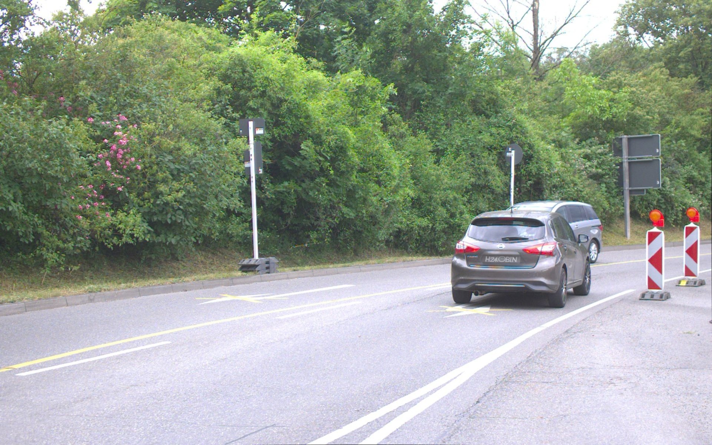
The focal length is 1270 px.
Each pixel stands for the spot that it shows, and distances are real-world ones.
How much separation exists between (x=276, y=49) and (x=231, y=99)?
16.9 ft

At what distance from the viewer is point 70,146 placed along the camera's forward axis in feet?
67.6

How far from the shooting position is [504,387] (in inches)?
451

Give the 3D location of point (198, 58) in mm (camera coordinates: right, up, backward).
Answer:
(-3503, 3577, -28739)

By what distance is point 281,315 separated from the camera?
60.4ft

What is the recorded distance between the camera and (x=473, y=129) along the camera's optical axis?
36405mm

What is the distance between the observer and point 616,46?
51.3 meters

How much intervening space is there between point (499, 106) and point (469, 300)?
65.7ft

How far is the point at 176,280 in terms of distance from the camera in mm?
24316

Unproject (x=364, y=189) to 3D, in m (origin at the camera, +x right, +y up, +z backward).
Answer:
(0.25, 0.65, -29.27)

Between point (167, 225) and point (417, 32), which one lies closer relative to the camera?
point (167, 225)

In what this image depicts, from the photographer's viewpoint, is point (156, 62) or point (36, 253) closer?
point (36, 253)

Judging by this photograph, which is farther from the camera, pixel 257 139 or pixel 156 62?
pixel 257 139

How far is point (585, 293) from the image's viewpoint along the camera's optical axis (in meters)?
22.0

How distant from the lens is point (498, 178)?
3687cm

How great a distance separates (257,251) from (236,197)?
3.07m

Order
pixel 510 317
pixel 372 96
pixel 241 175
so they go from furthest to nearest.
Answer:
pixel 372 96, pixel 241 175, pixel 510 317

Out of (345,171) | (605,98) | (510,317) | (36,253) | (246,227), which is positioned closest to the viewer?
(510,317)

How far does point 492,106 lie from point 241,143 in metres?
14.1

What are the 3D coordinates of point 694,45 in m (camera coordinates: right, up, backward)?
(14.72, 7.42, -54.82)

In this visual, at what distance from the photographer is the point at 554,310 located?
19.8m

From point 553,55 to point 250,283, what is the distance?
28240 mm

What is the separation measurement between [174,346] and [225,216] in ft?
31.9
